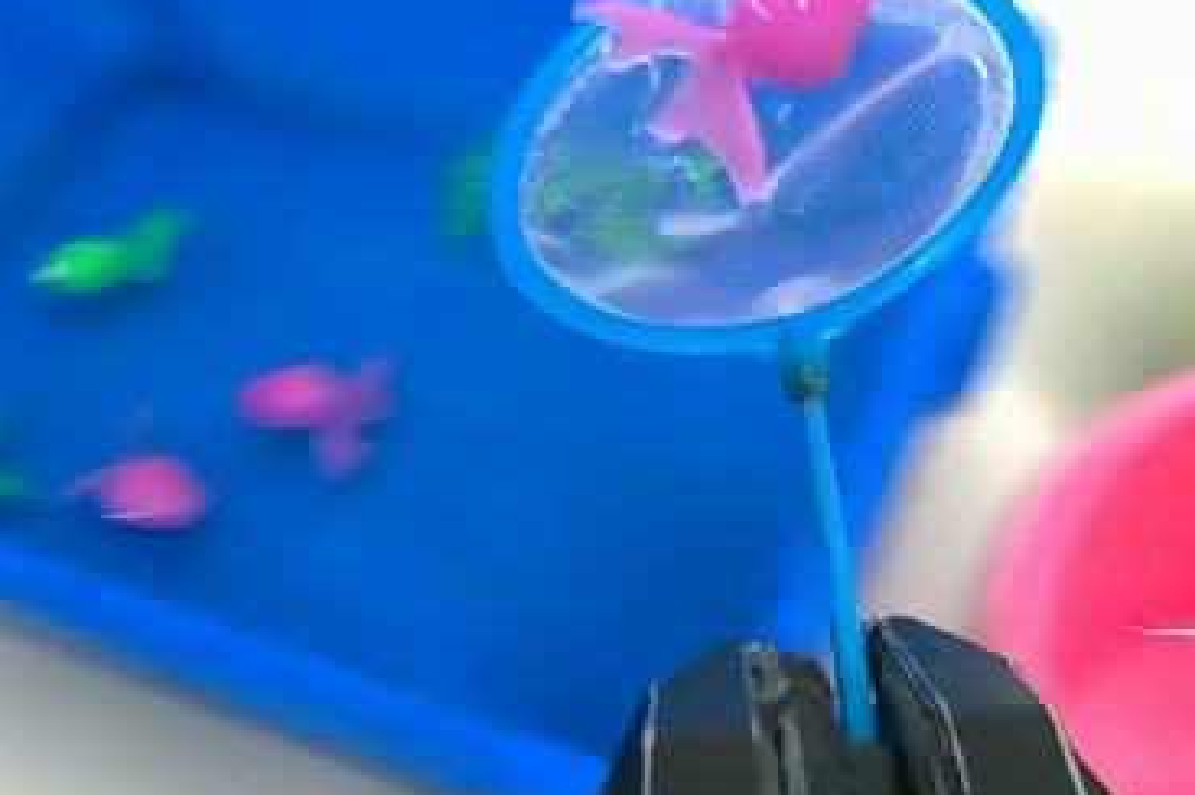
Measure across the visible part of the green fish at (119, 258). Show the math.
Physical span ~ 3.8 cm
Endpoints: (43, 287), (180, 237)
Span in pixels = sqrt((180 - 43)**2 + (287 - 237)**2) = 146 px
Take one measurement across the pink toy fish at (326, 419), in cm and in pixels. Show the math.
Physical span ~ 3.3 cm
Endpoints: (256, 423), (392, 416)
Span in pixels = sqrt((392 - 256)**2 + (423 - 416)**2) = 136 px
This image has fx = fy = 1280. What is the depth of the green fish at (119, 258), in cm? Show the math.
Depth = focal length * physical span / span in pixels = 1280 * 3.8 / 146 = 33.3 cm
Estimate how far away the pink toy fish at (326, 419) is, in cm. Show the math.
Depth = focal length * physical span / span in pixels = 1280 * 3.3 / 136 = 31.1 cm
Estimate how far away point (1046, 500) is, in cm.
20.8
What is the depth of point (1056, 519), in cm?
20.6
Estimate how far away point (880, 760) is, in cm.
7.6
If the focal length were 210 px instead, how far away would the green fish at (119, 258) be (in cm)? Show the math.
Depth = focal length * physical span / span in pixels = 210 * 3.8 / 146 = 5.5 cm
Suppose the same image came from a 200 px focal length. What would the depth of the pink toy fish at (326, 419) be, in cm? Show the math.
Depth = focal length * physical span / span in pixels = 200 * 3.3 / 136 = 4.9 cm
